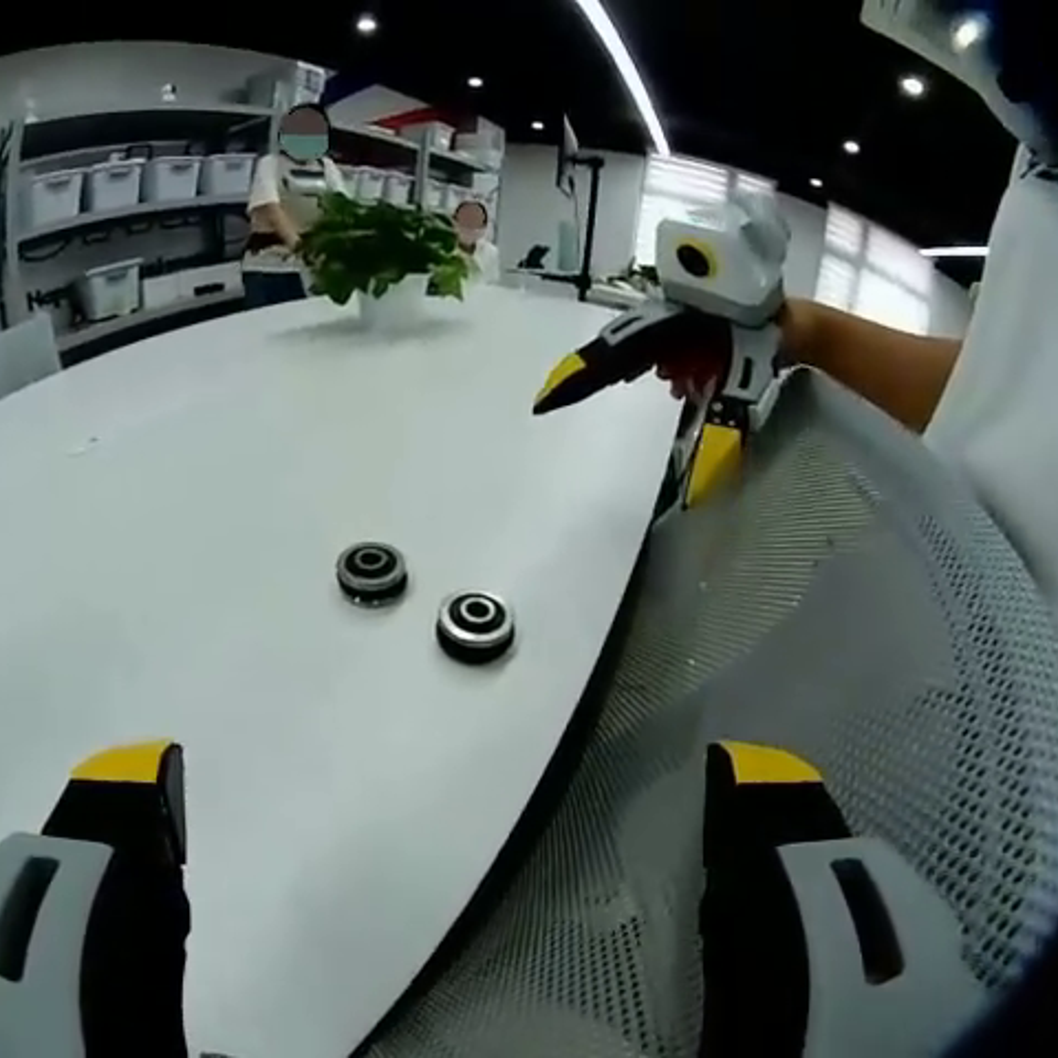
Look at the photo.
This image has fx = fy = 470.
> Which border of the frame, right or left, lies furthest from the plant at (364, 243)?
Right
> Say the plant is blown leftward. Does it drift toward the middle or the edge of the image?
The edge
